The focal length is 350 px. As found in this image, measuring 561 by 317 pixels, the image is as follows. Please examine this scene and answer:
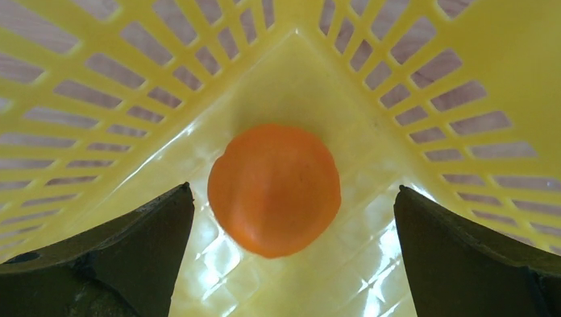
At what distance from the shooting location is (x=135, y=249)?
0.322 ft

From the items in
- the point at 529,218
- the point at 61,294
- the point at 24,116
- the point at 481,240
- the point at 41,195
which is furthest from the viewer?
the point at 41,195

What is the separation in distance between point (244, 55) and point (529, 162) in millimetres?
159

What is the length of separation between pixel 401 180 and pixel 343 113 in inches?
2.29

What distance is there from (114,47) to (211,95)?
98mm

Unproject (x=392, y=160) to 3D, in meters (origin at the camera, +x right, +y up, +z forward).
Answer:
(0.073, -0.001, 0.224)

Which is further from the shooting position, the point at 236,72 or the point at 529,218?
the point at 236,72

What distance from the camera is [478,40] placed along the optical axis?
0.362 ft

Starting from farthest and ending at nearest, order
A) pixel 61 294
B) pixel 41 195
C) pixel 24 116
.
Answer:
pixel 41 195 → pixel 24 116 → pixel 61 294

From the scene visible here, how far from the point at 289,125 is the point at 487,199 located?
0.401 ft

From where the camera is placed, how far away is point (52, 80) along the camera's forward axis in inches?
4.65

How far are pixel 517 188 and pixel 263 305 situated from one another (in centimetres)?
16.6

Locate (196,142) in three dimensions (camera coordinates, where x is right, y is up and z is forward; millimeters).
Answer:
(-54, 10, 228)

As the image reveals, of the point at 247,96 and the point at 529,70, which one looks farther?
the point at 247,96

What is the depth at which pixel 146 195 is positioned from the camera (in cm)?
23.1

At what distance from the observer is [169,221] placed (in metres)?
0.124

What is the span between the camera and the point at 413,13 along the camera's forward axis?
125mm

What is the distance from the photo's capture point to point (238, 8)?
0.161m

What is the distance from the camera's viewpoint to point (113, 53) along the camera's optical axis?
12.9 cm

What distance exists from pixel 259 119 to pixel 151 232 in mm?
129

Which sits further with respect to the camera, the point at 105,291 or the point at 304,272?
the point at 304,272

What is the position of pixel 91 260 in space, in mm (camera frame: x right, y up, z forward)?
(-41, -22, 78)

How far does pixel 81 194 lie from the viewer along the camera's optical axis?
0.218m
